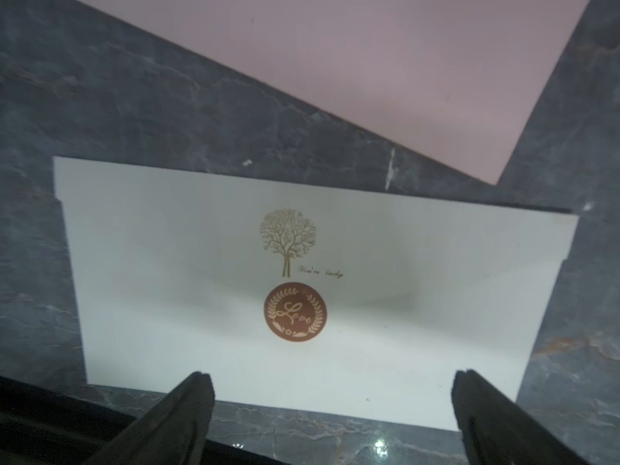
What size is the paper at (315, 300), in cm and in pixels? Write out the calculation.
True size ≈ 22.7 cm
Edges: (73, 273), (539, 325)
Size in pixels = √((539 − 73)² + (325 − 273)²) = 469 px
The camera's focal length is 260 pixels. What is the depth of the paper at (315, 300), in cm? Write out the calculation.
Depth = focal length × true size ÷ size in pixels = 260 × 22.7 ÷ 469 = 12.6 cm
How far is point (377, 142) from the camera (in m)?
0.105
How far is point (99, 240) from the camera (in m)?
0.124
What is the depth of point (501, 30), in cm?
9.3
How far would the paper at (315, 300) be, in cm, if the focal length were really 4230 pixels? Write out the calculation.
Depth = focal length × true size ÷ size in pixels = 4230 × 22.7 ÷ 469 = 204.7 cm
